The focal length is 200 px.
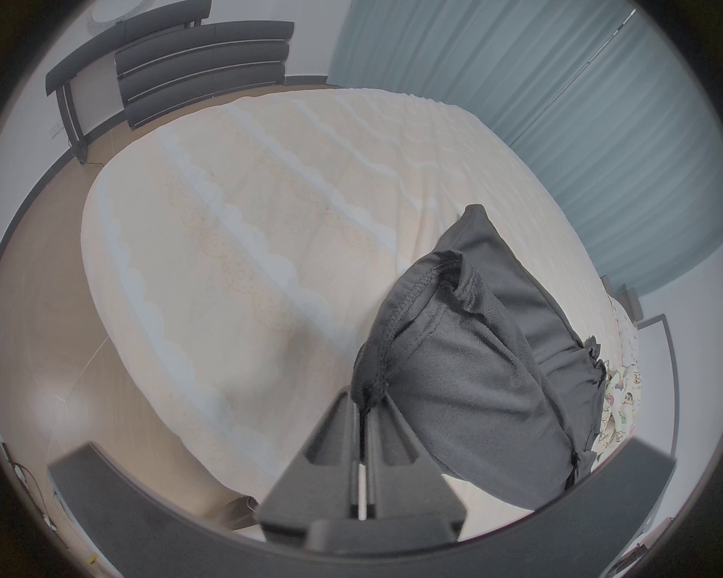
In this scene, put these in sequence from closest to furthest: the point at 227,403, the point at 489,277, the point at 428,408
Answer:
the point at 227,403 < the point at 428,408 < the point at 489,277

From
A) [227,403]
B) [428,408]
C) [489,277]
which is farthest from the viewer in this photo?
[489,277]

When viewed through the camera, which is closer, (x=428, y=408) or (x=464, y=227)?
(x=428, y=408)

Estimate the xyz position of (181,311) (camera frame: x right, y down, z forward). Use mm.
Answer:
(-97, 12, 84)

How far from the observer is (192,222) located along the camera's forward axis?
0.101 m

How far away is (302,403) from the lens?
9.2 centimetres

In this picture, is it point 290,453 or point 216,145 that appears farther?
point 216,145

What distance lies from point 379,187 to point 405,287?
10.9 cm

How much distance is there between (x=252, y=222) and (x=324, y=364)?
10.1 cm

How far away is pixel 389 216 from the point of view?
0.163 m

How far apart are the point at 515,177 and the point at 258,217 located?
696 millimetres

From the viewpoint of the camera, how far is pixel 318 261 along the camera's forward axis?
4.87 inches

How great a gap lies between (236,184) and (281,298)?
0.099 m

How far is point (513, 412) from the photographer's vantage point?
124 millimetres

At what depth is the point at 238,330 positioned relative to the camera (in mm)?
92

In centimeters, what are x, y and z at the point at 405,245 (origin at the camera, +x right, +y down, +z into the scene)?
(3.7, -3.6, 15.7)

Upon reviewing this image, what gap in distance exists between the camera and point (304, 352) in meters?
0.101

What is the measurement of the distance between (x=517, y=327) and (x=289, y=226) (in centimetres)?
21.4

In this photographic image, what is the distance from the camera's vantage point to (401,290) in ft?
0.410

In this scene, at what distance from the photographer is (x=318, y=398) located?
9.5 cm

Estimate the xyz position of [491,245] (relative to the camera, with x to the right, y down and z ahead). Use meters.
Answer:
(0.143, -0.047, 0.185)

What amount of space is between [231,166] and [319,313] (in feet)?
0.460

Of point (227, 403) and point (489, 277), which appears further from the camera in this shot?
point (489, 277)
